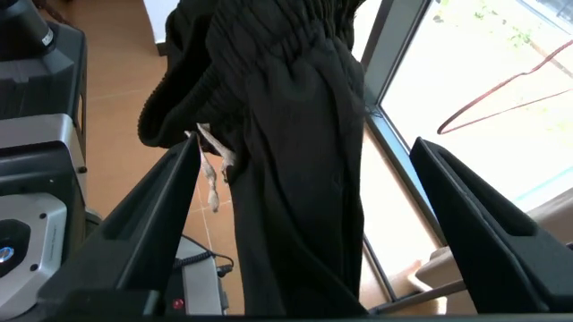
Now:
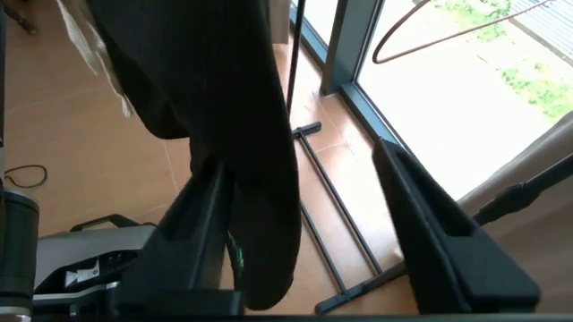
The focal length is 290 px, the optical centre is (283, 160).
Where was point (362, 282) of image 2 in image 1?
[375, 306]
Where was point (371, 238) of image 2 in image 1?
[386, 263]
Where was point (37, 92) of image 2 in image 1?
hidden
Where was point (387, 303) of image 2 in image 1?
out of view
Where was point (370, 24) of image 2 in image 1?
[401, 53]
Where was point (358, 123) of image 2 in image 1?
[380, 147]
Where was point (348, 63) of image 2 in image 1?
[375, 87]
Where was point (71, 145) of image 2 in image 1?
[102, 146]
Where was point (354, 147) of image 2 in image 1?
[374, 170]
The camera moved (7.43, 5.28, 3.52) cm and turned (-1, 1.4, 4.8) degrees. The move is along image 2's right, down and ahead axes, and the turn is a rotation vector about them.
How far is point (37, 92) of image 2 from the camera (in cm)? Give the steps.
Same point in image 1: hidden, so can't triangulate
Estimated depth ≈ 147.1 cm
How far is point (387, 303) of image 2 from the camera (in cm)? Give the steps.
Same point in image 1: out of view, so can't triangulate
Estimated depth ≈ 104.3 cm
